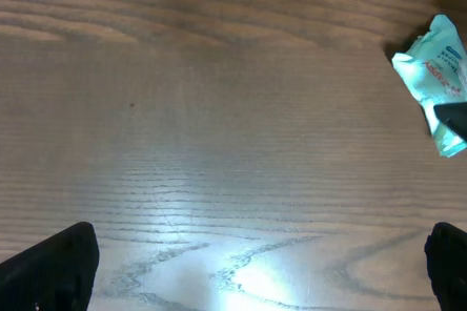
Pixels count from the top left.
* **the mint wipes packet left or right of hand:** Right.
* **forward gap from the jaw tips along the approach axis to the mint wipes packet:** 22.5 centimetres.
